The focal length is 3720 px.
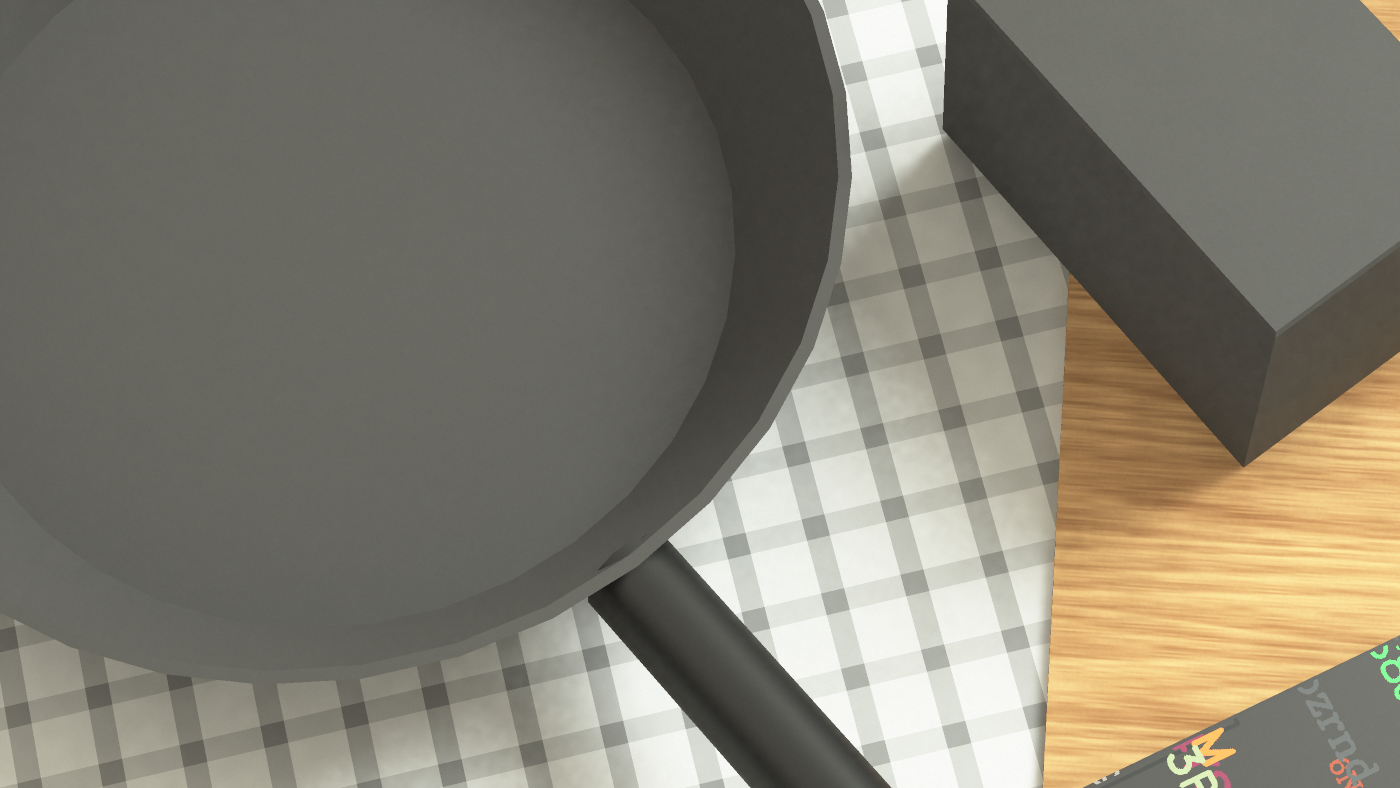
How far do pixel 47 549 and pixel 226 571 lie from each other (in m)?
0.040

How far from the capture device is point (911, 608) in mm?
822

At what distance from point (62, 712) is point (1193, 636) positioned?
249 millimetres

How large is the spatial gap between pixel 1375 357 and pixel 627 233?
0.172 meters

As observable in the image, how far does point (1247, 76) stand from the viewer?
78.6 cm

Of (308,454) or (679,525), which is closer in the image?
(679,525)

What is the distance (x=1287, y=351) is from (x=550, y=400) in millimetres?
170

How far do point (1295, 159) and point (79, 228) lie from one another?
0.926 feet

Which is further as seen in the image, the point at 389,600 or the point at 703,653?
the point at 389,600

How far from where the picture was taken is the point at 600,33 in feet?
2.879

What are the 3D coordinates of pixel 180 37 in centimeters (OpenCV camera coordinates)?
(-12.3, -8.5, 88.2)

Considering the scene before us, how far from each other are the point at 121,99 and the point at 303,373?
8.5 centimetres

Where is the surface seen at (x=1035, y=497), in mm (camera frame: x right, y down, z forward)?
(75, 23, 831)

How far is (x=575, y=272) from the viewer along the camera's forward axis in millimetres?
854

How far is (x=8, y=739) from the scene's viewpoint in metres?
0.820

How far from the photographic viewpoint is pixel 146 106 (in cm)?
87.5

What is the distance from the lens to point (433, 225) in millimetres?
860

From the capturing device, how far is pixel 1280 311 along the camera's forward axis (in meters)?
0.764

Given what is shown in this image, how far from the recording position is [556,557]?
2.697 feet

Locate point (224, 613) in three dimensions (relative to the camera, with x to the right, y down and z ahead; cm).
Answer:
(-10.5, 4.9, 82.5)
